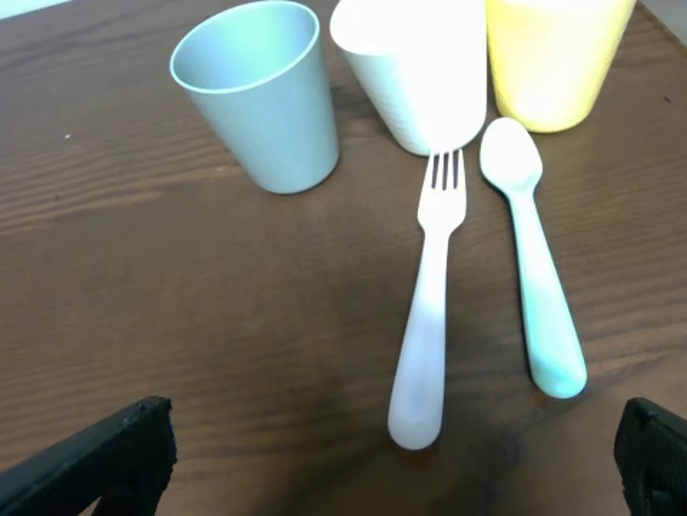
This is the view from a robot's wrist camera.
Query: Where along the depth axis is point x=16, y=410, counting from the camera? Answer in inches. Round it. Don't use digits.
Result: ten inches
Query: Is point x=527, y=129 in front of point x=232, y=389, as seen from the camera? Write 1 for yes and 0 for no.
Result: 0
Query: How much more distant than point x=156, y=328 is point x=52, y=247? Answer in inches. Round it. Don't use digits.
Result: two inches
Query: From where this photo was taken, how far away is point x=296, y=242? Answer in inches. Round it. Don't use digits.
Result: ten inches
Query: the camera and point x=382, y=132 more than 20 inches apart? Write 1 for yes and 0 for no.
Result: 0
